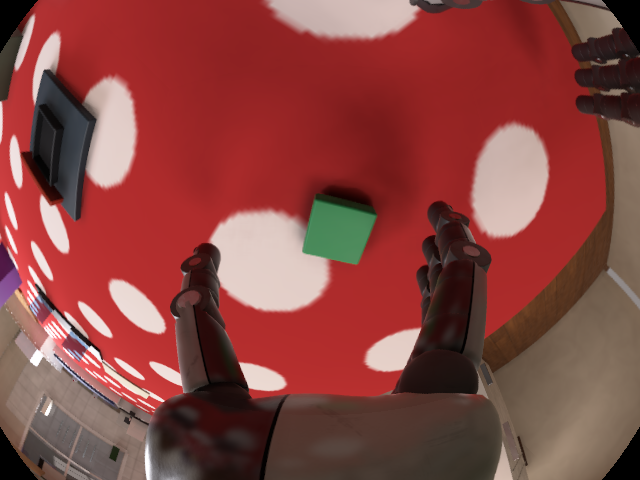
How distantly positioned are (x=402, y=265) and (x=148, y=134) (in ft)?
0.815

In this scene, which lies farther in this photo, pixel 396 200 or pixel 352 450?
pixel 396 200

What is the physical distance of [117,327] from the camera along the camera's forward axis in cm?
28.4

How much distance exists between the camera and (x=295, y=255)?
0.186 m

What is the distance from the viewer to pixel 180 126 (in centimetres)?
13.1

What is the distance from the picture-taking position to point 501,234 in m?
0.171

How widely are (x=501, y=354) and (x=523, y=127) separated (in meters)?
3.055

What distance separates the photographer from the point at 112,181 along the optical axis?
5.86 inches

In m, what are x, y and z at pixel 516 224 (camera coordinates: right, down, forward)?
(0.200, -0.016, 0.165)

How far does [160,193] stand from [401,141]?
0.653 feet

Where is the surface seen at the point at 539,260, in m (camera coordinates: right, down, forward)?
(0.283, 0.026, 0.187)

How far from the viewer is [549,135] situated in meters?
0.116

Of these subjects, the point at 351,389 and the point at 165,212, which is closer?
the point at 165,212

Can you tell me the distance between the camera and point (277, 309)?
8.66 inches

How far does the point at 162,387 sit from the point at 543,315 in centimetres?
321.7

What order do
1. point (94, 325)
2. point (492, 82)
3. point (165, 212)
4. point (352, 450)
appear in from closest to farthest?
point (352, 450)
point (492, 82)
point (165, 212)
point (94, 325)

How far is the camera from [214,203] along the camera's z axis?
0.535 feet

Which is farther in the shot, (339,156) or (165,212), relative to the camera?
(165,212)

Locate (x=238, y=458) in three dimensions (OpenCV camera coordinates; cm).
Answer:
(-1.1, 3.1, 1.9)

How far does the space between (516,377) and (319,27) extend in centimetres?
373.3

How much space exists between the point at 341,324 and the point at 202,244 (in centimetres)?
16.6

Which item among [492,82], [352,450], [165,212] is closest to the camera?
[352,450]

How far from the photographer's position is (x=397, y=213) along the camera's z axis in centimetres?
16.5
